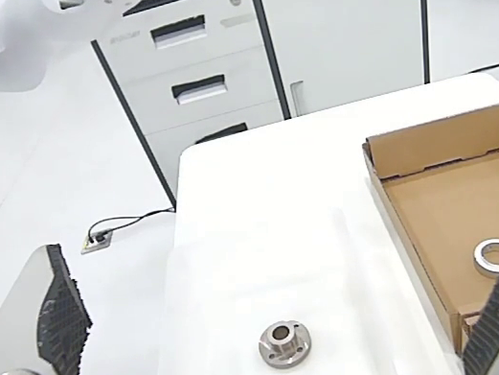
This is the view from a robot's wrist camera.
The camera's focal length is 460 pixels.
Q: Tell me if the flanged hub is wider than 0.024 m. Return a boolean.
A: True
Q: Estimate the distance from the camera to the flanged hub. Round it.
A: Approximately 0.47 m
